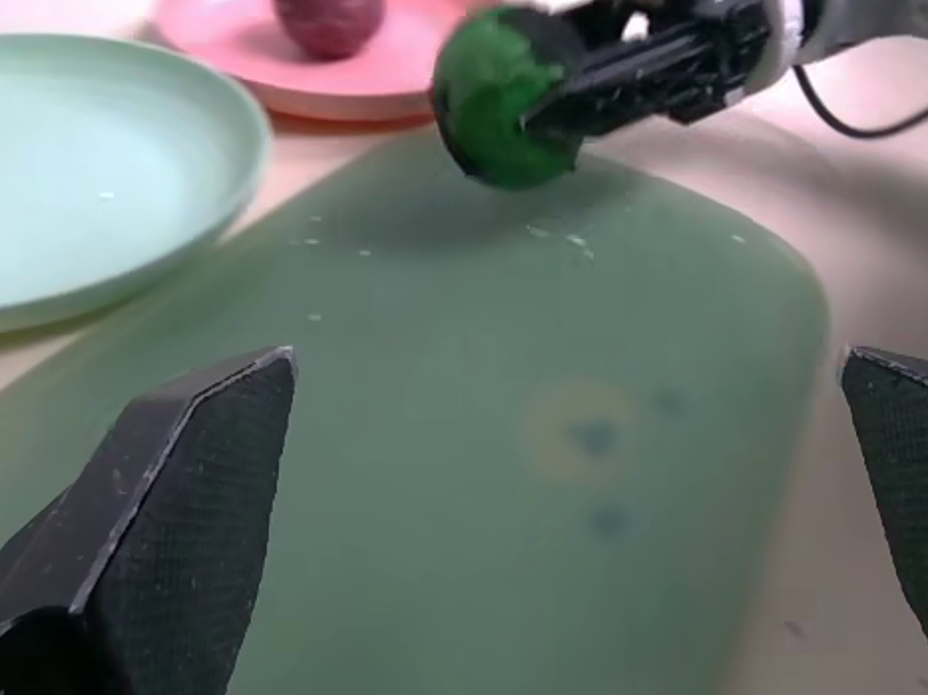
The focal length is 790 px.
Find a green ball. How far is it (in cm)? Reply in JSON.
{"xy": [508, 52], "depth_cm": 25.7}
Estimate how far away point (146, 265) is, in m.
0.25
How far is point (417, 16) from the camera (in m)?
0.47
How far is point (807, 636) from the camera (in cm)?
20.0
